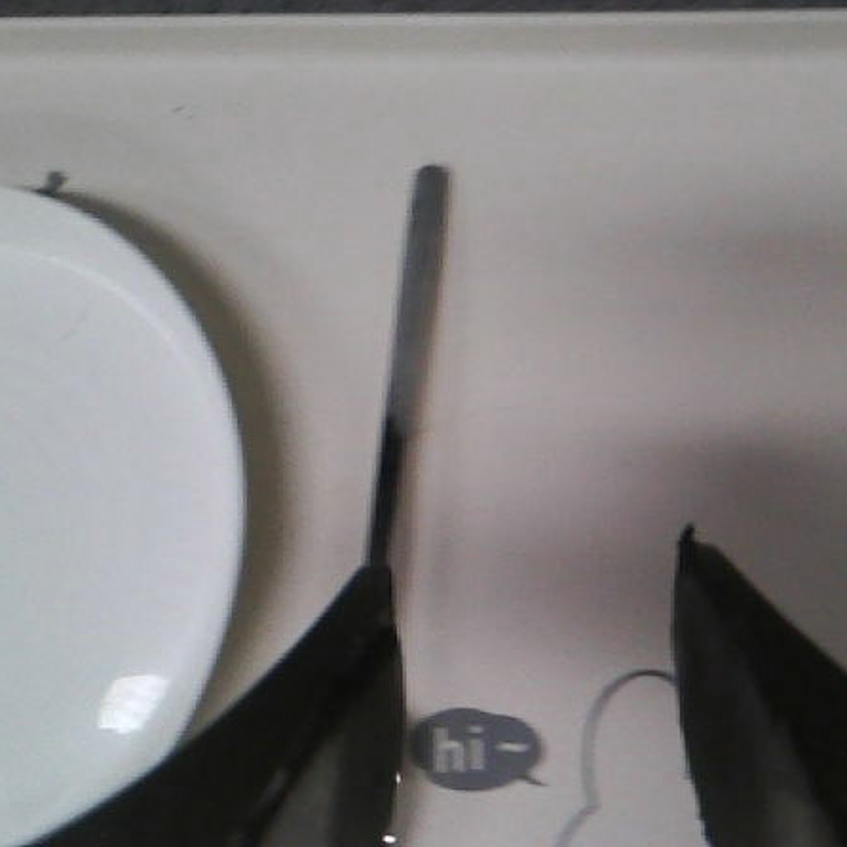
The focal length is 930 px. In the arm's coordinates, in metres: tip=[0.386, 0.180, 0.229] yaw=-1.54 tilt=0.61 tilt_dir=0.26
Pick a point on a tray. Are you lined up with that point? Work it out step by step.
Tray: pixel (792, 202)
Where the gripper would land if it went straight down: (615, 609)
Offset right in the picture ≈ 0.049 m
Offset up in the picture ≈ 0.098 m
Picture right, in the arm's axes = (cos(yaw), sin(yaw)) = (cos(-1.54), sin(-1.54)) = (0.031, -1.000)
Picture up, in the arm's axes = (-sin(yaw), cos(yaw)) = (1.000, 0.031)
Move = offset right × picture right + offset up × picture up = 0.049 × (0.031, -1.000) + 0.098 × (1.000, 0.031) = (0.100, -0.046) m
Target = tip + move = (0.386, 0.180) + (0.100, -0.046) = (0.486, 0.134) m
Length of the move = √(0.100² + (-0.046)²) = 0.110 m
Lined up (within 0.02 m)? 0.110 ≥ 0.02, so no
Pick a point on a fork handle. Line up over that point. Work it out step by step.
Fork handle: pixel (416, 299)
Where the gripper would land if it went straight down: (615, 609)
Offset right in the picture ≈ -0.047 m
Offset up in the picture ≈ 0.078 m
Picture right, in the arm's axes = (cos(yaw), sin(yaw)) = (cos(-1.54), sin(-1.54)) = (0.031, -1.000)
Picture up, in the arm's axes = (-sin(yaw), cos(yaw)) = (1.000, 0.031)
Move = offset right × picture right + offset up × picture up = -0.047 × (0.031, -1.000) + 0.078 × (1.000, 0.031) = (0.077, 0.049) m
Target = tip + move = (0.386, 0.180) + (0.077, 0.049) = (0.463, 0.229) m
Length of the move = √(0.077² + 0.049²) = 0.091 m
Lined up to begin with (within 0.02 m)? 0.091 ≥ 0.02, so no
